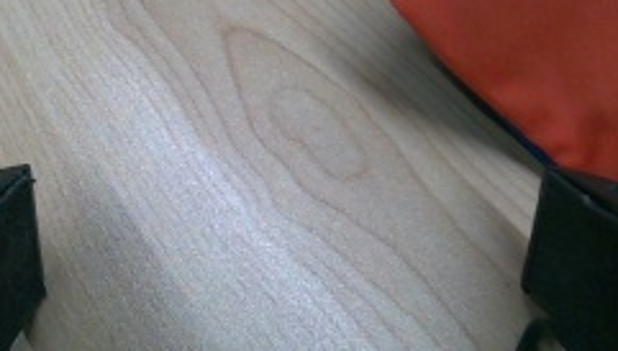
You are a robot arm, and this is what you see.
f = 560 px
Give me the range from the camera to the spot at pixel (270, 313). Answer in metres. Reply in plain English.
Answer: 0.097 metres, roughly.
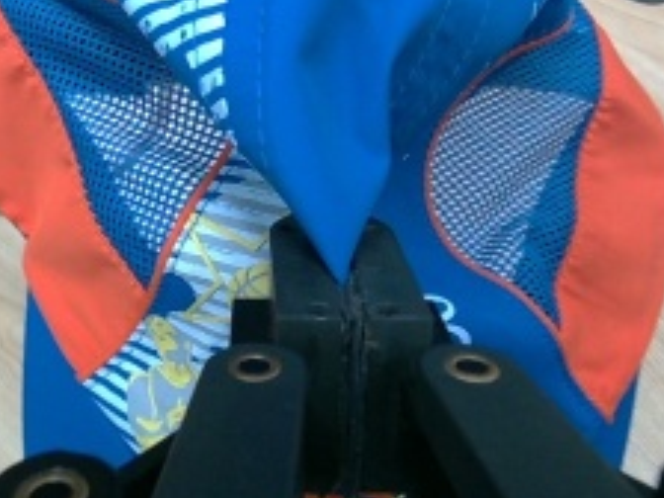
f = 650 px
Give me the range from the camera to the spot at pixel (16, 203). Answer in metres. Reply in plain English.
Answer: 0.136 metres, roughly.
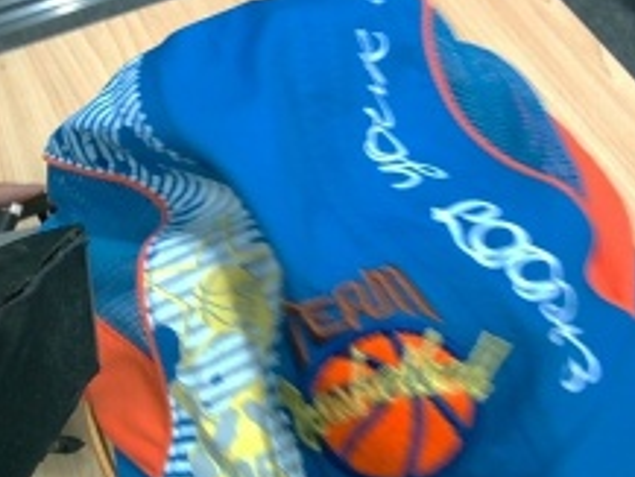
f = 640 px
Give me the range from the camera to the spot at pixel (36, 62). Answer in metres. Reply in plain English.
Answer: 0.459 metres, roughly.
